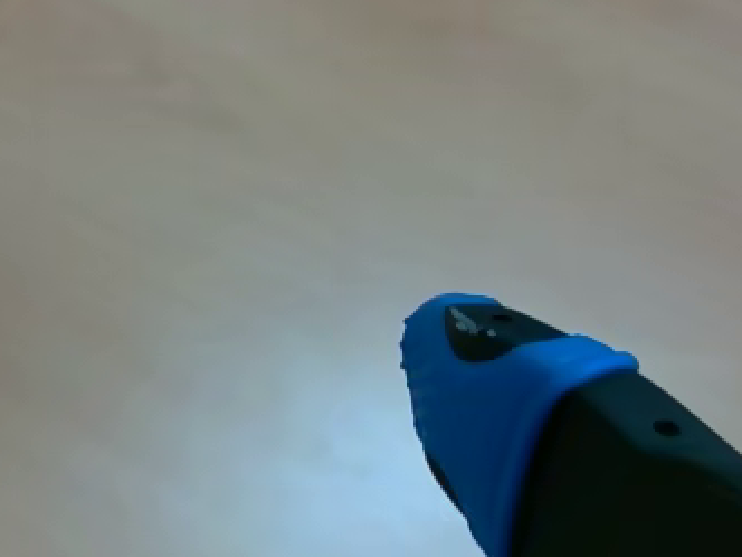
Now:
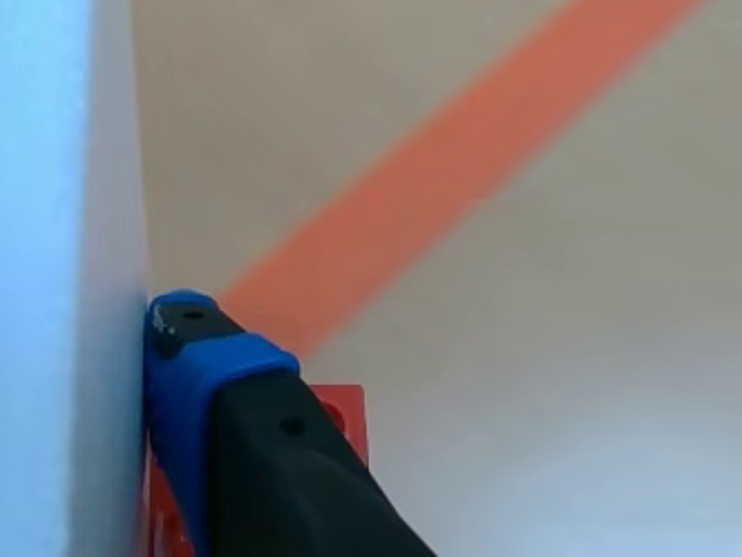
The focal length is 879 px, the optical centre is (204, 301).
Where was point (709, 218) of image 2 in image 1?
out of view
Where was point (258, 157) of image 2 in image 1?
out of view
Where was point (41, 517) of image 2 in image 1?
out of view
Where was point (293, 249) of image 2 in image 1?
out of view
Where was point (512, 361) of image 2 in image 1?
out of view
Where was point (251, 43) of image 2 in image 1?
out of view
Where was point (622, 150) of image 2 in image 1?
out of view
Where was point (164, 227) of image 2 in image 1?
out of view
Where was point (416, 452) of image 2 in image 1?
out of view
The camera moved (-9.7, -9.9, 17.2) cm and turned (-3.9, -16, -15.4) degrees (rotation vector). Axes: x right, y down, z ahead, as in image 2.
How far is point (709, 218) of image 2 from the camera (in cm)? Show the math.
Same point in image 1: out of view, so can't triangulate
Depth ~ 17.5 cm
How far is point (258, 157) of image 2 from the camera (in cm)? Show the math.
Same point in image 1: out of view, so can't triangulate
Depth ~ 18.0 cm
